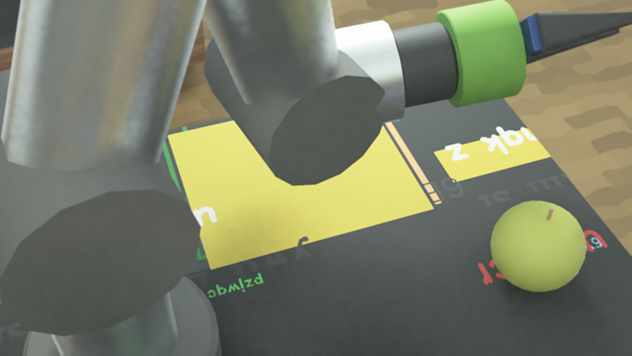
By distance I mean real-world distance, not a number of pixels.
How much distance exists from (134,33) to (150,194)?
7.2cm

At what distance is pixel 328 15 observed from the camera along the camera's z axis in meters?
0.397

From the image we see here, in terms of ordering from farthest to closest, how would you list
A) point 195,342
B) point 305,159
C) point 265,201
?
point 265,201 → point 305,159 → point 195,342

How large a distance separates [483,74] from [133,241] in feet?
0.884

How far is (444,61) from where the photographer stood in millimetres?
485

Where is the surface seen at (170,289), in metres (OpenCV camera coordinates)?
(-0.072, 0.055, 0.359)

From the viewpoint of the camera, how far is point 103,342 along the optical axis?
38.9 cm

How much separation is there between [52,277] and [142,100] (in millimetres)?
87

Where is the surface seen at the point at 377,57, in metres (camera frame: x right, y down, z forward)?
(0.040, -0.078, 0.475)

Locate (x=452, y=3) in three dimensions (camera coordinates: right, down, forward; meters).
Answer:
(0.391, -0.500, 2.088)

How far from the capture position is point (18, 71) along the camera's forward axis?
293 millimetres

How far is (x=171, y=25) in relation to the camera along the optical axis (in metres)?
0.277

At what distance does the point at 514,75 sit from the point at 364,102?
0.105 m

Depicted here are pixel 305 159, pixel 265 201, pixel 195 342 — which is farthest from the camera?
pixel 265 201

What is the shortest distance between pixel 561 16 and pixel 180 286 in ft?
0.992

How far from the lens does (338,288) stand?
52.0 cm

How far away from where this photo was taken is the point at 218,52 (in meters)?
0.495

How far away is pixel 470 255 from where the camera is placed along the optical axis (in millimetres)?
543

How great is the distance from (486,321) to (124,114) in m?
0.313

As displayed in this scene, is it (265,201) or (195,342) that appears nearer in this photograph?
(195,342)

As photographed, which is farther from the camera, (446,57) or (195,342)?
(446,57)

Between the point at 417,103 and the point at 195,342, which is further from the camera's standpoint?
the point at 417,103

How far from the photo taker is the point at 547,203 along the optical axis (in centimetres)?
50.6
